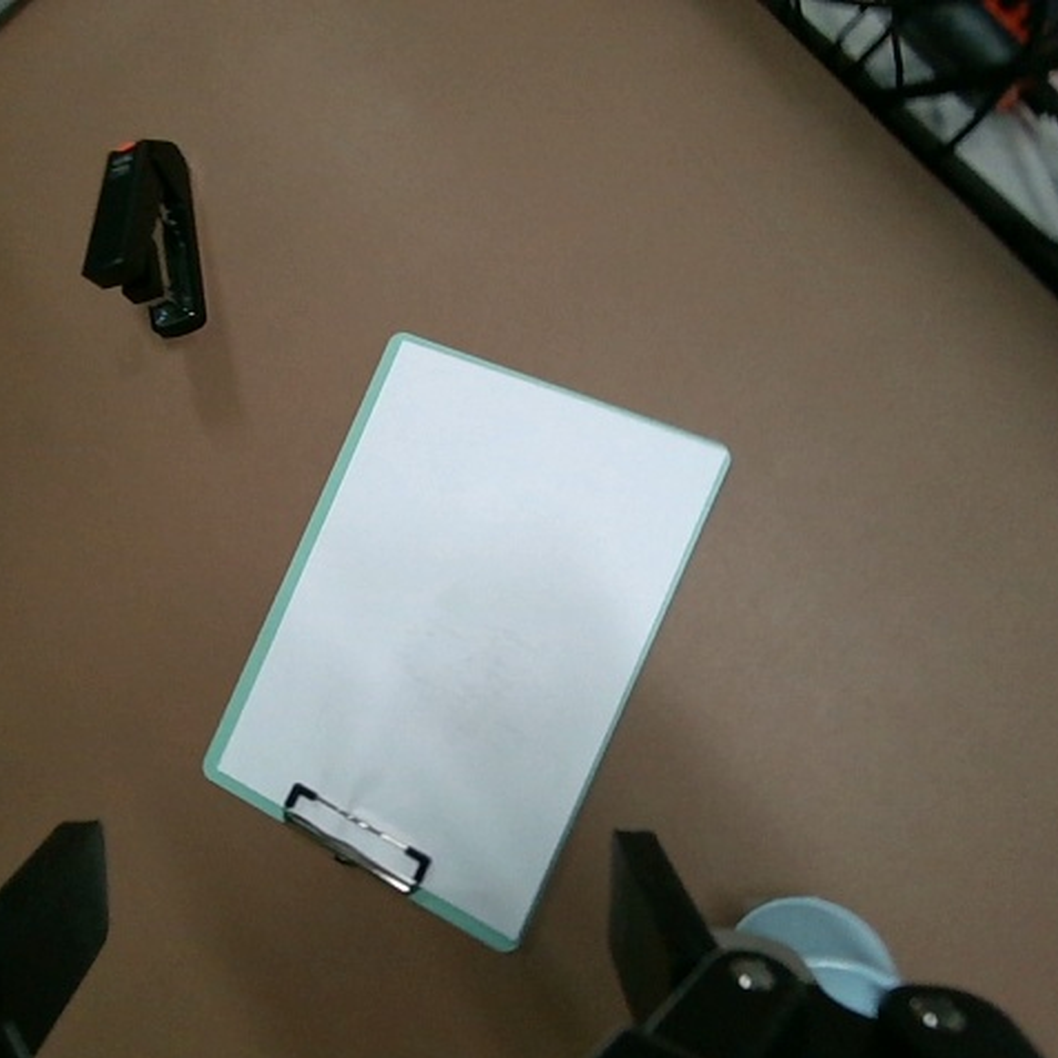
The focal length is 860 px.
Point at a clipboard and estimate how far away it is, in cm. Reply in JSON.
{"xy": [444, 666], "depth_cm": 50.9}
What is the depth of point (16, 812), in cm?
58.2
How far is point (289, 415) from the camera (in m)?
0.566
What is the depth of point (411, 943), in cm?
49.3
